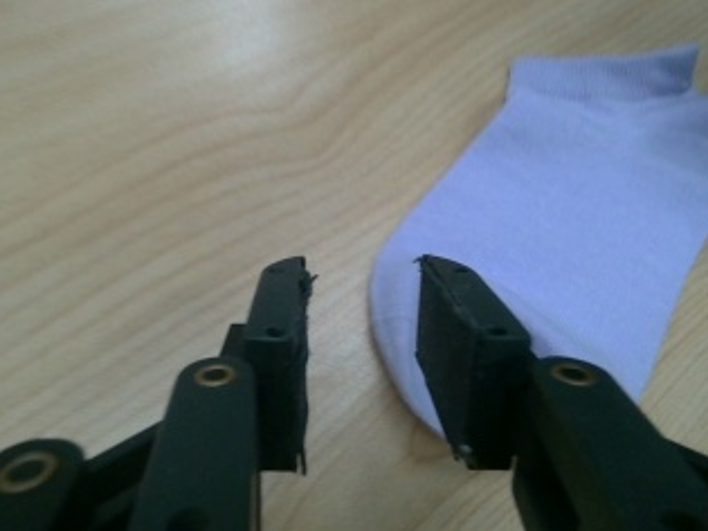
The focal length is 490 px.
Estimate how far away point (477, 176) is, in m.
0.17
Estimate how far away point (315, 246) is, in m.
0.15
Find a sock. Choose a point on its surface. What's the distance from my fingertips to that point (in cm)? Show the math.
Where the fingertips would meet: pixel (354, 302), depth ≈ 11.4 cm
Sock: pixel (578, 214), depth ≈ 16.1 cm
Ahead = object depth − fingertip depth = 16.1 − 11.4 = 4.7 cm
Right of the fingertips ≈ 7.9 cm
Down from the fingertips ≈ -2.6 cm
Total distance = √(ahead² + right² + down²) = √(4.7² + 7.9² + (-2.6)²) = 9.6 cm
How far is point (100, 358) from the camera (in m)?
0.13
